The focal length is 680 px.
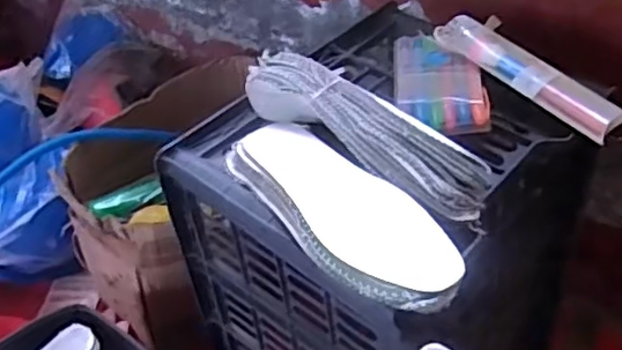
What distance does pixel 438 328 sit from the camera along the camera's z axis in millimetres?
592

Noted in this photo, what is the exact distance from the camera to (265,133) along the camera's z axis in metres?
0.58

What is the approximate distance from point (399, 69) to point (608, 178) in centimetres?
36.2

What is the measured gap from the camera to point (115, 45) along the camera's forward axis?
4.177 ft

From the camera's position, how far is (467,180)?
49.4cm

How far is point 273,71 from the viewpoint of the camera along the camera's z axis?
1.953 feet

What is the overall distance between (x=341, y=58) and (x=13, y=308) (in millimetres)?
708

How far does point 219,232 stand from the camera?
2.120 feet

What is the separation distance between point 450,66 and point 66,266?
28.15 inches

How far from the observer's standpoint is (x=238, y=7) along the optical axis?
3.549 feet

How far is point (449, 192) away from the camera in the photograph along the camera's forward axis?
0.48m

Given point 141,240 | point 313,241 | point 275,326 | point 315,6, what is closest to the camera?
point 313,241

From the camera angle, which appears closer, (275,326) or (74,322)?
(275,326)

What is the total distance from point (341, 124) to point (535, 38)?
14.14 inches

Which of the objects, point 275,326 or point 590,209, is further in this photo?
point 590,209

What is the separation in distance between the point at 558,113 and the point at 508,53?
8.3 cm

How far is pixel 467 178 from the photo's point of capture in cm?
49.4

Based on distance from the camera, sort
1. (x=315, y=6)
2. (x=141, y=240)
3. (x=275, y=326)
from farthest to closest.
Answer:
(x=315, y=6) → (x=141, y=240) → (x=275, y=326)

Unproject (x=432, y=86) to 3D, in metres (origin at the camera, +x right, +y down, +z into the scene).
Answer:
(0.115, -0.084, 0.634)

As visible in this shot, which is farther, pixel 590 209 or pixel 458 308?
pixel 590 209

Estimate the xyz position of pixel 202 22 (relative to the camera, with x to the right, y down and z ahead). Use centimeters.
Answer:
(-18.0, -25.7, 115.4)

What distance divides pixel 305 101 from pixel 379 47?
0.21 metres

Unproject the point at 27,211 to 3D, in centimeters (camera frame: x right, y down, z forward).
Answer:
(-39.5, 5.0, 100.3)
